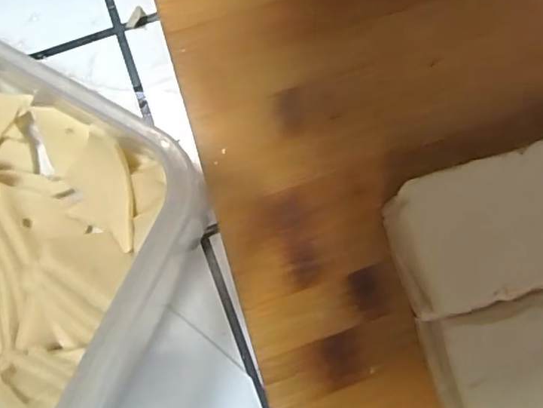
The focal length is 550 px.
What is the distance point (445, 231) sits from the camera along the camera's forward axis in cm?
16.9

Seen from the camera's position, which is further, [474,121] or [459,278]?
[474,121]

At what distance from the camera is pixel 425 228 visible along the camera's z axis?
0.17m

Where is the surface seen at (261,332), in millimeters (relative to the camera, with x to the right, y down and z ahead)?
(-2, 47, 215)

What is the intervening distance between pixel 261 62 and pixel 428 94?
0.07 meters

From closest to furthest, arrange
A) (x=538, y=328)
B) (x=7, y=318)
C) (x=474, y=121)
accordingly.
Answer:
(x=538, y=328)
(x=474, y=121)
(x=7, y=318)

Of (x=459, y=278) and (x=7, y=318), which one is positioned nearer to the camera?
(x=459, y=278)

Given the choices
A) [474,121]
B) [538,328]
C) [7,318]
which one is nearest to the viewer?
[538,328]

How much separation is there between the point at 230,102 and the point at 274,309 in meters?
0.08

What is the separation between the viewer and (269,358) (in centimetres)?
21.5

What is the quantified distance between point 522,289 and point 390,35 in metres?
0.11

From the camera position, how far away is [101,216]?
237mm

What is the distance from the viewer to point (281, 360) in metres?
0.21

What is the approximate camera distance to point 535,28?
212 millimetres

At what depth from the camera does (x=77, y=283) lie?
221 mm

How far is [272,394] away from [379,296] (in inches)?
2.12

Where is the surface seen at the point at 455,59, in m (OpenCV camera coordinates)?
(0.078, -0.061, 0.217)

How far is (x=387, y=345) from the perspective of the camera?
0.680 ft

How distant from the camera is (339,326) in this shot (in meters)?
0.21

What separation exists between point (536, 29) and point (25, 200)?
0.733 feet

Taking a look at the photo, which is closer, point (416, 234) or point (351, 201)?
point (416, 234)

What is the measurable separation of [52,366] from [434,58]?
0.612ft

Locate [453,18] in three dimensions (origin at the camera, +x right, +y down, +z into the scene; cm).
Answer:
(7.8, -7.9, 21.8)
